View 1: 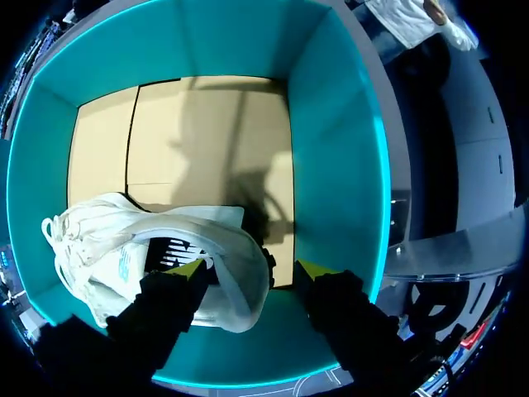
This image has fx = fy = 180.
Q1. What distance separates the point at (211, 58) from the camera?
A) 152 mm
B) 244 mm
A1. A

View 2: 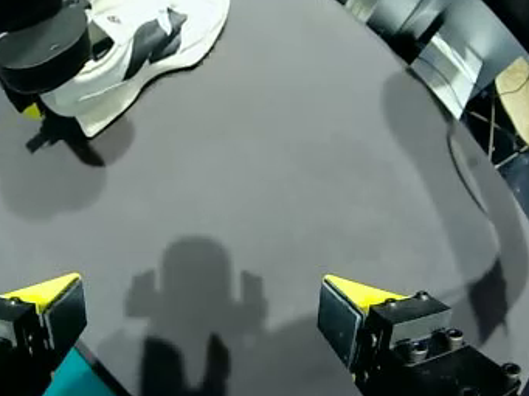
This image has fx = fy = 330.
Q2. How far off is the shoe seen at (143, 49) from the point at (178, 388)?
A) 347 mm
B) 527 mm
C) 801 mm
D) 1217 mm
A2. A

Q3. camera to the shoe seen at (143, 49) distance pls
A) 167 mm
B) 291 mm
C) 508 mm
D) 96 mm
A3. B

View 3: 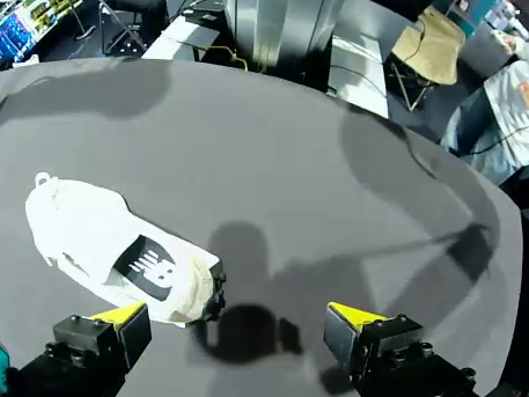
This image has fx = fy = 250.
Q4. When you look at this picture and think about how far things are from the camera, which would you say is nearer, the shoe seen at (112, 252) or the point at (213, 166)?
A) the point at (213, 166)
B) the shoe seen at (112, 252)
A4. B

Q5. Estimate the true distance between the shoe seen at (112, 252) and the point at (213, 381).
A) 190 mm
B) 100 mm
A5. A

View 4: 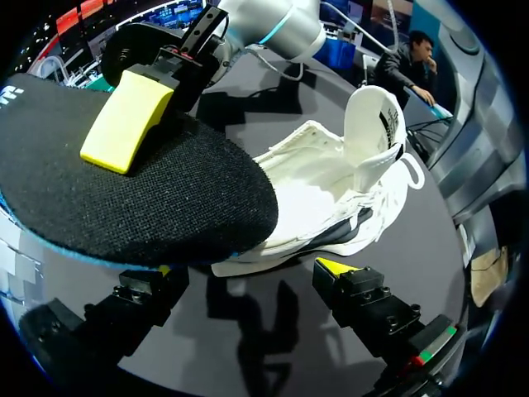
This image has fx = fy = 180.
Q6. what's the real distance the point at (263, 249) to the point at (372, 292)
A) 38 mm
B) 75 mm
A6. B

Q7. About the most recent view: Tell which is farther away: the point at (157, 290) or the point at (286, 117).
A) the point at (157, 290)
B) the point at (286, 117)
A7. B

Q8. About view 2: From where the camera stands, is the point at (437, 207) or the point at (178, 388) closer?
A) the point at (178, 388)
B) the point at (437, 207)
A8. A

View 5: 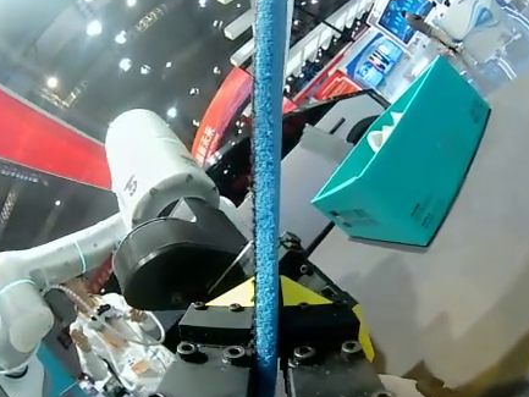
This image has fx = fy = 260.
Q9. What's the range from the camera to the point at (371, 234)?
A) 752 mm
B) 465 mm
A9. B

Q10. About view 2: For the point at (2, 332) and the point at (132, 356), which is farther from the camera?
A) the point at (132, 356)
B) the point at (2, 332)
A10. A

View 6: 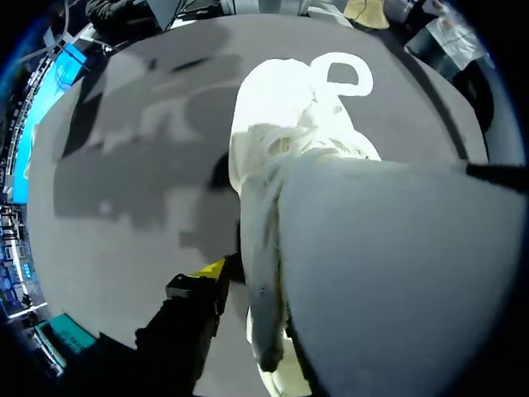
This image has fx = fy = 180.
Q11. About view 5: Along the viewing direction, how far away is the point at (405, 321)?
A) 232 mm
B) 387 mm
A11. A

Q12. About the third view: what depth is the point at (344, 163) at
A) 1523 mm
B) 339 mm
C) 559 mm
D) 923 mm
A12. B

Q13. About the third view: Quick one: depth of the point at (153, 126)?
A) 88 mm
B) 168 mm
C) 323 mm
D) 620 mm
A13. C

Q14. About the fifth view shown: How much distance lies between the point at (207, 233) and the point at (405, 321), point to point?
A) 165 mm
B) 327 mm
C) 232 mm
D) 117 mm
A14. C

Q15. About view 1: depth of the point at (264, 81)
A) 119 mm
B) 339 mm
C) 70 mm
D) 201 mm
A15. D

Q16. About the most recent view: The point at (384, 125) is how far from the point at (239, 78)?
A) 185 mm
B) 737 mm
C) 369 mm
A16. A

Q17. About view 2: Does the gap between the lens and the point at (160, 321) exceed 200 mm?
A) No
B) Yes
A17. B

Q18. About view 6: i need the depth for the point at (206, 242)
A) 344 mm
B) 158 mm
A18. B

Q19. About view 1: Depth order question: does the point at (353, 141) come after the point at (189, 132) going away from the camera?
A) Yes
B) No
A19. B

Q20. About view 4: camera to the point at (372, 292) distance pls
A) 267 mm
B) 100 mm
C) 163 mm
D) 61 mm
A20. D

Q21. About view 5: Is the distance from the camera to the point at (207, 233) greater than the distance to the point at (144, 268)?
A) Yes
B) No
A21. A

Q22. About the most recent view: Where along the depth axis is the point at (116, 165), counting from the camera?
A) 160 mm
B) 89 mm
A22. A

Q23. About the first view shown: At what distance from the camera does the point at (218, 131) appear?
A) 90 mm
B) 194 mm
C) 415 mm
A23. B

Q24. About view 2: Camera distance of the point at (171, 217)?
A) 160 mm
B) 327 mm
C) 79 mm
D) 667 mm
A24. B

